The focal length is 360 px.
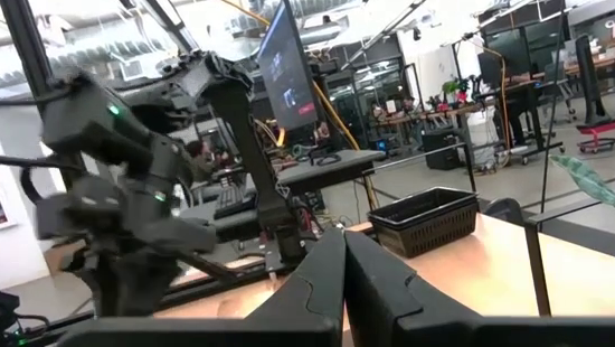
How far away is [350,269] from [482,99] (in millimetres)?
4421

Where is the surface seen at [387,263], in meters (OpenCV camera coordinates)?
(0.018, 0.020, 0.080)

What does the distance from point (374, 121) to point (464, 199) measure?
423.8 cm

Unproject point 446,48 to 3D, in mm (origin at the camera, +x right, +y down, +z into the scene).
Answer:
(1778, -1591, 4614)

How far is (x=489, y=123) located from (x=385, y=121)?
1231mm

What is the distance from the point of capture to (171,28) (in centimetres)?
247.5

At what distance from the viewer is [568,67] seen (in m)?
4.134

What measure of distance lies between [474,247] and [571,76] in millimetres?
4710

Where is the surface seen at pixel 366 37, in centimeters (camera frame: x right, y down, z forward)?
(74.7, -172.6, 462.2)

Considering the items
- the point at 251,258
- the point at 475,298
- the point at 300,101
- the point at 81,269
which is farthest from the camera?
the point at 300,101

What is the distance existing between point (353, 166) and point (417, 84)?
3923 mm

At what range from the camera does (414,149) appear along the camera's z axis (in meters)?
4.610

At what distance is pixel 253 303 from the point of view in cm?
62.4

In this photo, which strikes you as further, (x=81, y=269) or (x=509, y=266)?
(x=509, y=266)

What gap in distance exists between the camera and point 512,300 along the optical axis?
1.376 ft

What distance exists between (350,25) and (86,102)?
15.277 ft

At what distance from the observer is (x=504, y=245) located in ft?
1.851

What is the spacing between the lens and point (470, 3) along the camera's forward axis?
4511 millimetres

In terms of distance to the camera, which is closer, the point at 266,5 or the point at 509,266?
the point at 509,266

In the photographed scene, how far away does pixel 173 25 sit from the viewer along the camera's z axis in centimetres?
242.9

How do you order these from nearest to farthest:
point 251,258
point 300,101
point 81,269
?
point 81,269
point 251,258
point 300,101

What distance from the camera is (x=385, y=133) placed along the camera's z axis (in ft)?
15.646

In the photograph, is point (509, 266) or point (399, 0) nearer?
point (509, 266)
